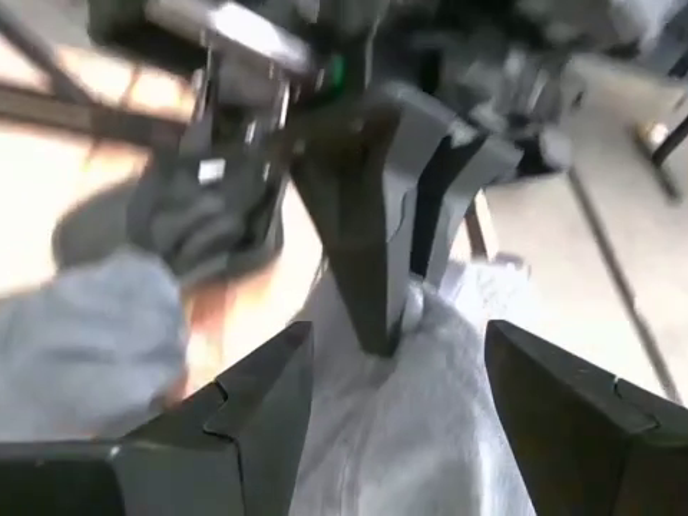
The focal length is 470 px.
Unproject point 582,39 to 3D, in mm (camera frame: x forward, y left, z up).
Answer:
(138, -73, 67)

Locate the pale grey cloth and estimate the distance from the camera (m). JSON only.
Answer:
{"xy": [404, 417], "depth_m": 0.135}

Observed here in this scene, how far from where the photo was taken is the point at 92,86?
2.293ft

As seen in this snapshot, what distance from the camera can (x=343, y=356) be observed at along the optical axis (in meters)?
0.156

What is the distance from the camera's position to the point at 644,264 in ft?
7.340

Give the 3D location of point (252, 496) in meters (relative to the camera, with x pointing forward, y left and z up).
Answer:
(0.065, 0.013, -0.033)

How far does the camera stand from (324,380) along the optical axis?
0.157 meters

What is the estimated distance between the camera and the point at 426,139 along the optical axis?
134mm

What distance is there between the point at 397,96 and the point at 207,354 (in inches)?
16.51

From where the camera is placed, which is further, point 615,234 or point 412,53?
point 615,234

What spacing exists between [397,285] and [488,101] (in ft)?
0.253

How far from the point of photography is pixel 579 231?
227.3 centimetres

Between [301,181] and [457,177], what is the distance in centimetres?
5.2

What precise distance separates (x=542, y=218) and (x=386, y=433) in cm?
235.1

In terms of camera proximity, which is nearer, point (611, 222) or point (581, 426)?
point (581, 426)

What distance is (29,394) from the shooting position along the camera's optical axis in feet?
1.244

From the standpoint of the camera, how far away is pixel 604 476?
62mm

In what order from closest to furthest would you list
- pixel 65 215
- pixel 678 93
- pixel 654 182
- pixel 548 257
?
pixel 65 215 → pixel 548 257 → pixel 654 182 → pixel 678 93
